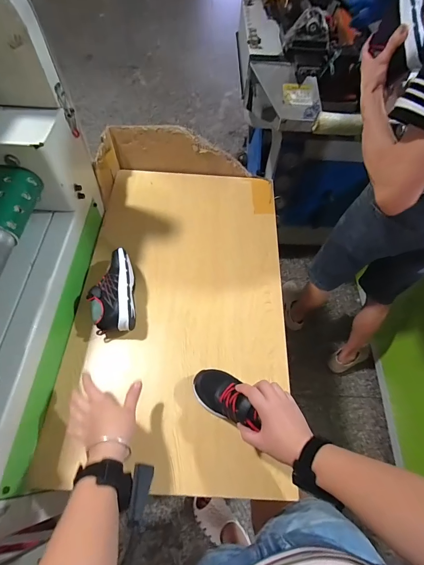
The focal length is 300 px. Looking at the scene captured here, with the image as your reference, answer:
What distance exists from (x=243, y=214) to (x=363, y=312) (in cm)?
69.1

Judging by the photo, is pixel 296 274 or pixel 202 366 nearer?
pixel 202 366

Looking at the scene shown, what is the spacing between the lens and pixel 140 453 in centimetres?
55.0

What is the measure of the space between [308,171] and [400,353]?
85.0 cm

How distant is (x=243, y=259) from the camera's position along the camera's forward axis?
79.4 centimetres

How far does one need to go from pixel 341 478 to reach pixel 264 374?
24.7 cm

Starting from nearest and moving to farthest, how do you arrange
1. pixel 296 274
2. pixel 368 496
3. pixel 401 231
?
1. pixel 368 496
2. pixel 401 231
3. pixel 296 274

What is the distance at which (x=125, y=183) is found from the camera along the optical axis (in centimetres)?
88.6

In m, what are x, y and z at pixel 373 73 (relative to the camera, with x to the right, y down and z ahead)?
(0.330, -0.426, 0.619)

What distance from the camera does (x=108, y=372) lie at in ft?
2.032

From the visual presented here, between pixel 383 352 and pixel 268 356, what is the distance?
0.930 meters

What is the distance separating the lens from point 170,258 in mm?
773

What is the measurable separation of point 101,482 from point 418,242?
805mm

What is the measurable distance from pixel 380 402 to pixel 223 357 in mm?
1058

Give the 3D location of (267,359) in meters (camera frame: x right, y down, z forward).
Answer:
(0.119, 0.165, 0.653)

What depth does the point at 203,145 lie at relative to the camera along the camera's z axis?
869mm

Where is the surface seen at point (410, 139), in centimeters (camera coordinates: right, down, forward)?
(33.9, -24.5, 51.9)

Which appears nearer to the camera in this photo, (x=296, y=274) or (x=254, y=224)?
(x=254, y=224)

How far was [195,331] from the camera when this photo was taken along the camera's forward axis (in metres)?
0.677

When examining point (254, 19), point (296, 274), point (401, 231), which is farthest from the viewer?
point (296, 274)

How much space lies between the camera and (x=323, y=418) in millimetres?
1312

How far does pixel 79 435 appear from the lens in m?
0.499

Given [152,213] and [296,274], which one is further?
[296,274]
